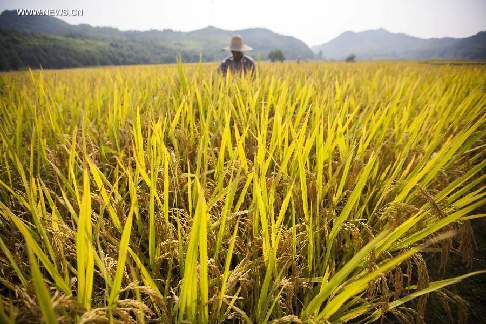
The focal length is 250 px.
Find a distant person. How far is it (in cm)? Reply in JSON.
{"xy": [237, 58], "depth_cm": 340.7}
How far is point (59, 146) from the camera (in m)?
1.24
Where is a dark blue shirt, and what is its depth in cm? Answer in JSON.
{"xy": [237, 65], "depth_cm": 346.5}
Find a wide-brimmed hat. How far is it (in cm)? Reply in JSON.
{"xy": [237, 45], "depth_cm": 322.1}
